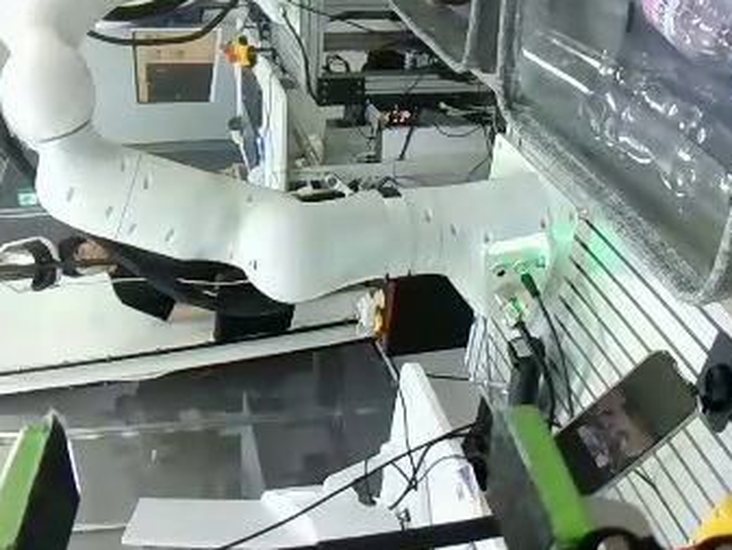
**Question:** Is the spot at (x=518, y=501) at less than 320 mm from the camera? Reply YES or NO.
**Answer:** YES.

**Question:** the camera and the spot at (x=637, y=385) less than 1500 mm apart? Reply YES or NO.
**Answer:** YES.

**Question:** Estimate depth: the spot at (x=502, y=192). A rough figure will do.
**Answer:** I'd estimate 971 mm.

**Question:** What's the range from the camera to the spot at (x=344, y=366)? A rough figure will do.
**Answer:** 4192 mm from the camera.

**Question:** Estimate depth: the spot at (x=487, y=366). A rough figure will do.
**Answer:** It's 1165 mm away.

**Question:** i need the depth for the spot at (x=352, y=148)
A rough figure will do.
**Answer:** The depth is 2416 mm.

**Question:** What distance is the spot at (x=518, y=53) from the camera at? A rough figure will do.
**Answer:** Its depth is about 575 mm.

